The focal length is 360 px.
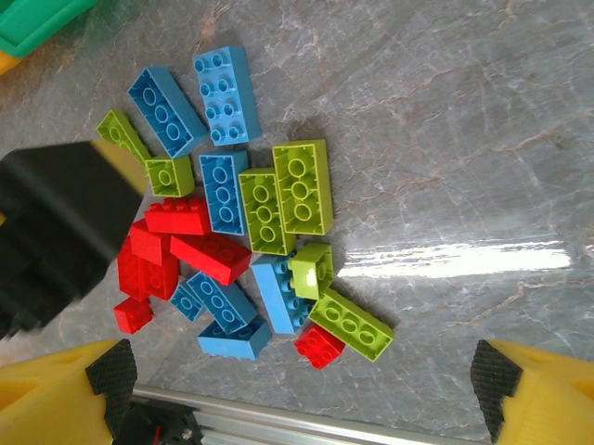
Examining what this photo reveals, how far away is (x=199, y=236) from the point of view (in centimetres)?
31.7

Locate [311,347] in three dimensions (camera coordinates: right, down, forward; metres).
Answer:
(0.009, 0.107, 0.304)

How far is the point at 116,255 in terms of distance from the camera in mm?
165

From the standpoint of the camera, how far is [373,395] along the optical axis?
1.050 ft

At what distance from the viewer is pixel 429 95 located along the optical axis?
21.5 cm

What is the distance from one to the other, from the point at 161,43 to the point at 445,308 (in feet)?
0.971

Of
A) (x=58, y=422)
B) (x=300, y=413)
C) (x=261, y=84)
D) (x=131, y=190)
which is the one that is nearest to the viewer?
(x=58, y=422)

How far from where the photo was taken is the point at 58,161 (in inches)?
6.16

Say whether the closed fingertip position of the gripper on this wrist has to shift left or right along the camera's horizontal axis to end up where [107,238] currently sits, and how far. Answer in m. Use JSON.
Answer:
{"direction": "left", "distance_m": 0.088}

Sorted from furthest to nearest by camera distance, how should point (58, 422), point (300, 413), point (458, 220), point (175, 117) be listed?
point (300, 413) → point (175, 117) → point (458, 220) → point (58, 422)

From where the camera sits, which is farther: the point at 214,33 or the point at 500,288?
the point at 214,33

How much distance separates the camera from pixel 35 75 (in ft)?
1.185

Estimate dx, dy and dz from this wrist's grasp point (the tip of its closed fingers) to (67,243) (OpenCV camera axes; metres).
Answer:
(-0.102, -0.025, 0.064)

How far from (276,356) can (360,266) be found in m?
0.145

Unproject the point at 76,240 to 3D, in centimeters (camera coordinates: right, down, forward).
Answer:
(-9.9, 0.9, 15.9)

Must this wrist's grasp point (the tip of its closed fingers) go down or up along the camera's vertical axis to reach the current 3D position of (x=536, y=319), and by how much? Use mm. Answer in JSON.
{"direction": "down", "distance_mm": 30}

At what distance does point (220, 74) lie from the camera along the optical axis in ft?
0.815

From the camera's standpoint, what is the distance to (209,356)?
1.330ft

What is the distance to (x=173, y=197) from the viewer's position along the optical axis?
1.072 ft

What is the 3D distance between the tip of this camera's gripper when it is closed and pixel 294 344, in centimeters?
23.0

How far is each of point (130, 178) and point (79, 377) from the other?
0.129 metres

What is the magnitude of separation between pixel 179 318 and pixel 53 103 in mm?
259

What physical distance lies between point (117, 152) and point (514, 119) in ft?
0.699

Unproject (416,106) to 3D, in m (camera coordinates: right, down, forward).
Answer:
(0.070, -0.069, 0.220)

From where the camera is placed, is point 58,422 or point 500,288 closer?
point 58,422

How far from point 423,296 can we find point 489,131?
0.401 feet

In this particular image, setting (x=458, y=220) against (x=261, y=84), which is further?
(x=261, y=84)
